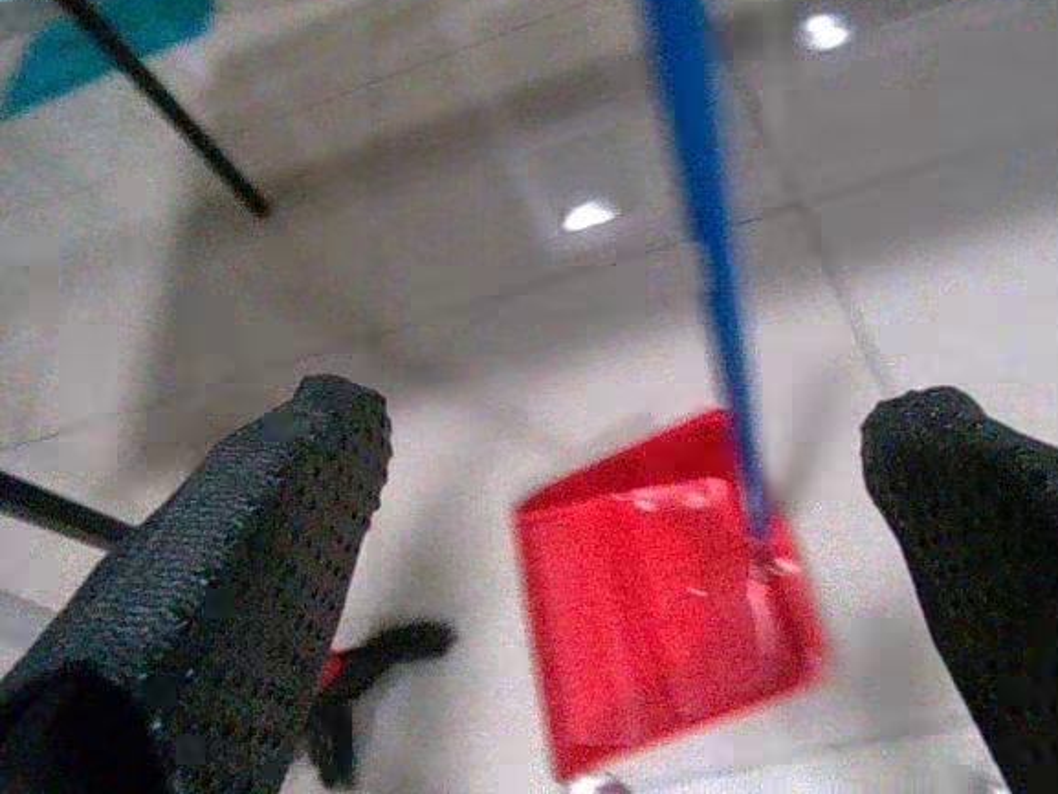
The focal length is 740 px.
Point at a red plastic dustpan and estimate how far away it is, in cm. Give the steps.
Position in the image: (673, 620)
Opposite edges: (597, 464), (699, 723)
Size in pixels = √((699 - 597)² + (723 - 464)²) = 278 px
Actual size ≈ 23.9 cm
Depth = focal length · actual size / size in pixels = 740 · 23.9 / 278 = 63.6 cm
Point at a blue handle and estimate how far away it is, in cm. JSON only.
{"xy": [673, 10], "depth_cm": 19.6}
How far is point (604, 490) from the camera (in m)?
0.73
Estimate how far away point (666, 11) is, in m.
0.20
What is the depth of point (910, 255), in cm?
79.4
